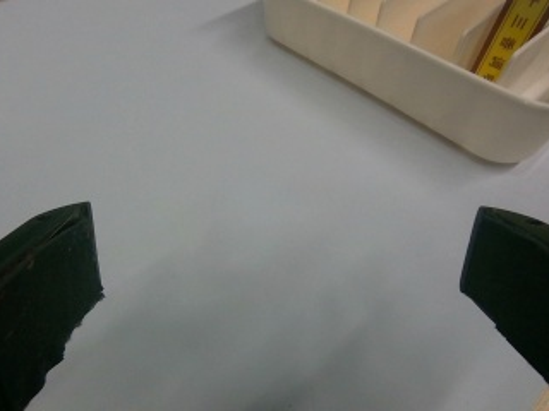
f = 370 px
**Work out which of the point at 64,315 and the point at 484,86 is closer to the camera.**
point at 64,315

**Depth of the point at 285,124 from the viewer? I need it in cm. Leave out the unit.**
24.9

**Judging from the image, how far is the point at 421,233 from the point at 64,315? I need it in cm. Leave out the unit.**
17.6

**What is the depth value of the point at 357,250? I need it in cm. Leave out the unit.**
19.4

